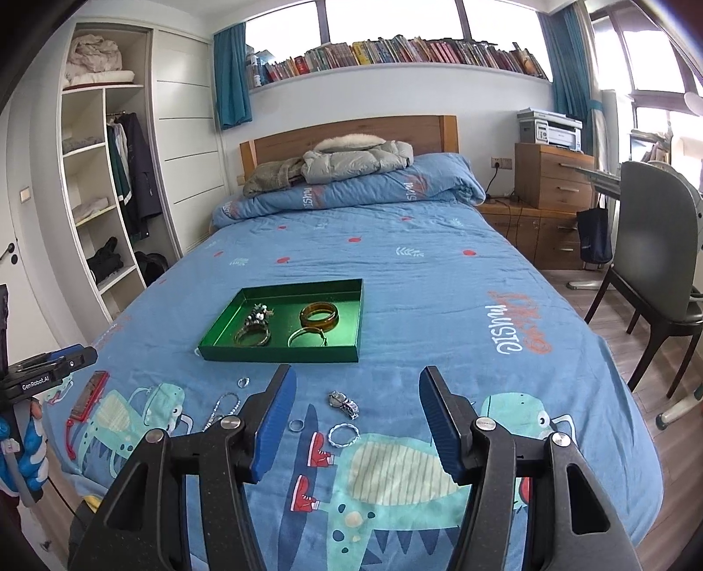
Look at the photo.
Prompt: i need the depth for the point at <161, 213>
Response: 131.6 centimetres

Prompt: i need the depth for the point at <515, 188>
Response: 165.1 centimetres

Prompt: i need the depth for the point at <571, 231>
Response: 137.1 centimetres

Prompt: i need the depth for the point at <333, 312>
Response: 51.6 centimetres

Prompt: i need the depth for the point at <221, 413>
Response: 34.7 centimetres

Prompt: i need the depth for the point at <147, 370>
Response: 43.3 centimetres

